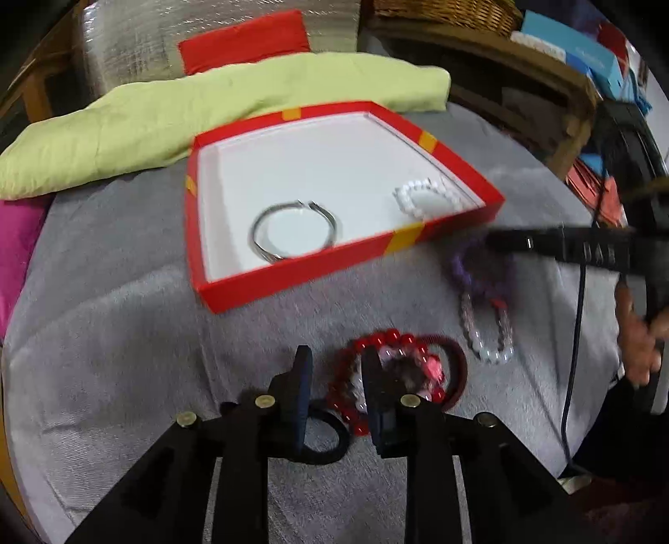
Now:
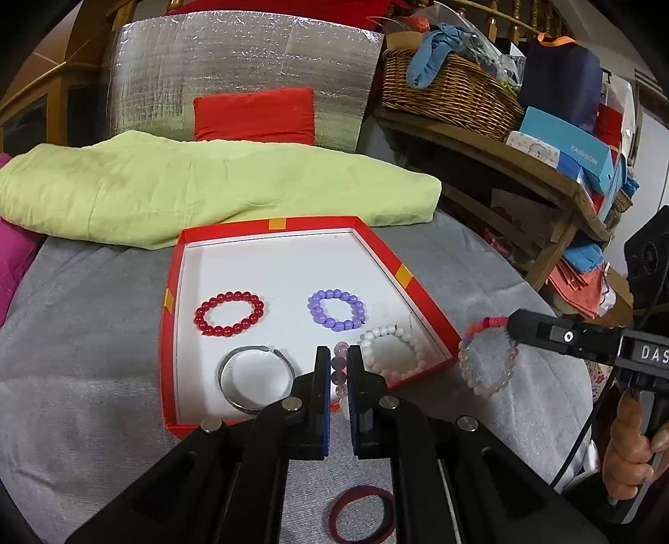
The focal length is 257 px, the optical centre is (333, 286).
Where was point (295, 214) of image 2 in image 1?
[308, 104]
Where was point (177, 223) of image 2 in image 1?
[188, 132]
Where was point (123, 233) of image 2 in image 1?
[134, 156]
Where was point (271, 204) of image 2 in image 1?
[281, 101]
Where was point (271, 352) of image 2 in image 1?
[306, 207]
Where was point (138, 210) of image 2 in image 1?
[146, 131]
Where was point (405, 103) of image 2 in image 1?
[399, 9]
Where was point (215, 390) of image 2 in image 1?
[250, 253]
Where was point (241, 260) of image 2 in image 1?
[259, 147]
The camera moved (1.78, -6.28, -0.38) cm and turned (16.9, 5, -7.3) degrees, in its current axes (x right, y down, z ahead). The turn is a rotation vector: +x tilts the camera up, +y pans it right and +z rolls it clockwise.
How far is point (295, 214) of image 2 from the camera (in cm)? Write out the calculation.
In image 1: (308, 104)
Lens distortion: too large to triangulate
Depth by eye ≈ 38.0 cm
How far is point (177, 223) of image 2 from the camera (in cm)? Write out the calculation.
In image 1: (188, 132)
Lens distortion: too large to triangulate
Depth by eye ≈ 29.7 cm
